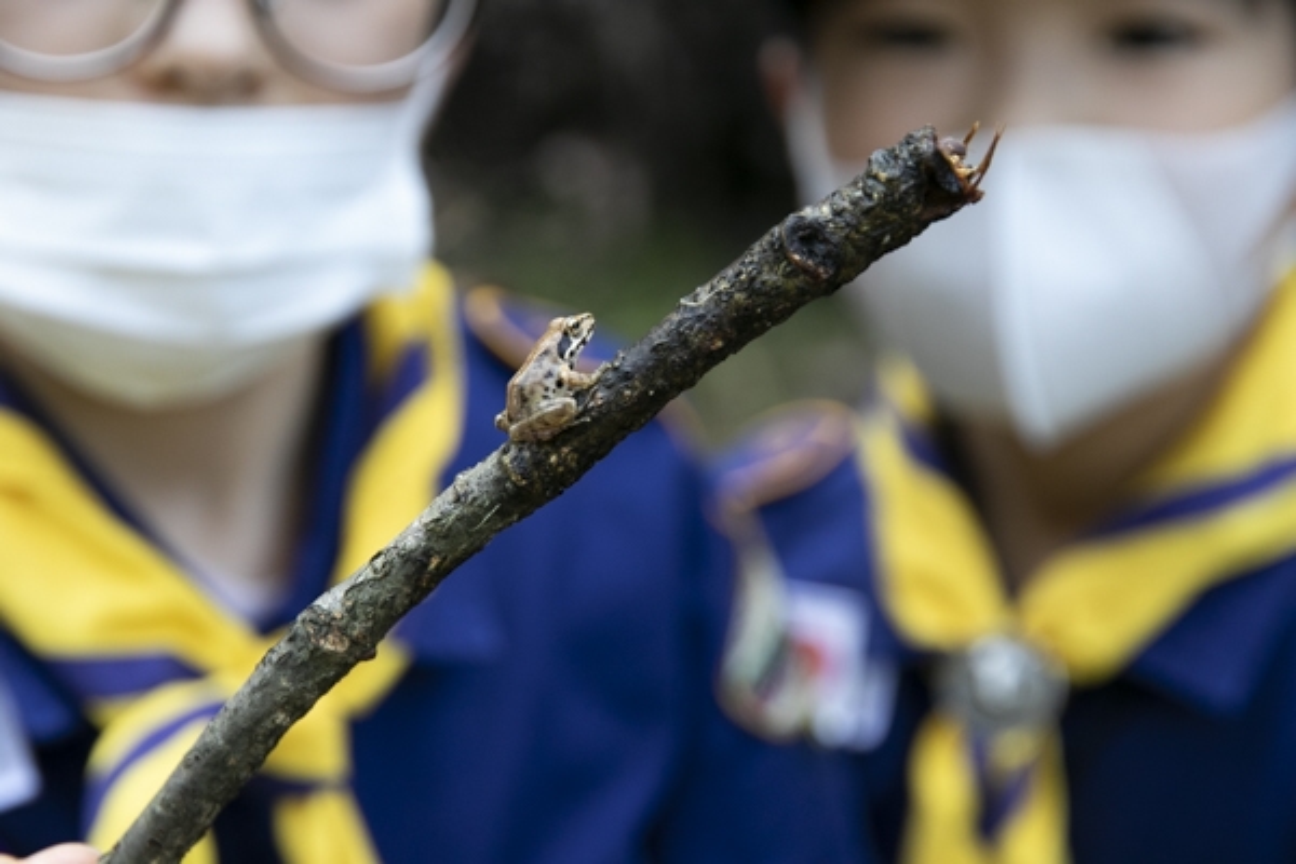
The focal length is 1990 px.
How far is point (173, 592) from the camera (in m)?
0.49
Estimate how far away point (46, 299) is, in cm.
47.8
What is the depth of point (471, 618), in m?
0.53
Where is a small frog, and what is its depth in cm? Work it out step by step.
Position in the image: (549, 383)
Edges: (519, 439), (584, 314)
Size in the image = √((584 - 519)² + (439 - 314)²) = 141 px
Actual size ≈ 2.5 cm
Distance from the camera = focal length × actual size / size in the image = 1990 × 2.5 / 141 = 35.3 cm
